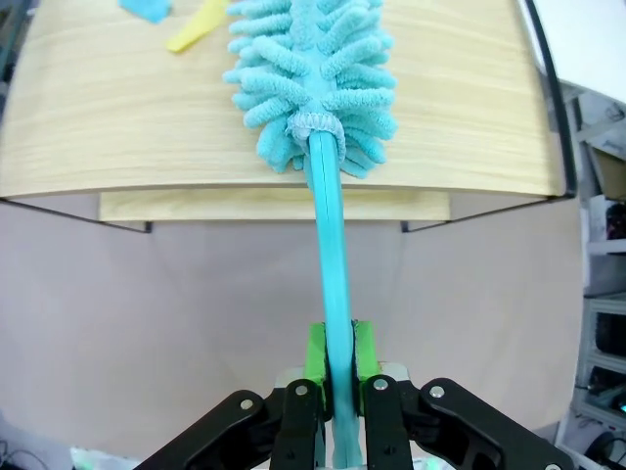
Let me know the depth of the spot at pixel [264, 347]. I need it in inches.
approx. 20.3 inches
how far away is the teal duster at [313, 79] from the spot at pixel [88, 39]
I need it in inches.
approx. 7.0 inches
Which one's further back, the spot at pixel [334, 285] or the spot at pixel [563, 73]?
the spot at pixel [563, 73]
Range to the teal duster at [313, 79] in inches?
approx. 5.1 inches
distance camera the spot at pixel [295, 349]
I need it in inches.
approx. 20.4 inches
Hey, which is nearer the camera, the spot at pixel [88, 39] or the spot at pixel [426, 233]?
the spot at pixel [88, 39]
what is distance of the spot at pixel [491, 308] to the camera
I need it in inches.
approx. 21.7 inches
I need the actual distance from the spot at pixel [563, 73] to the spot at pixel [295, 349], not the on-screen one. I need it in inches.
approx. 31.8 inches
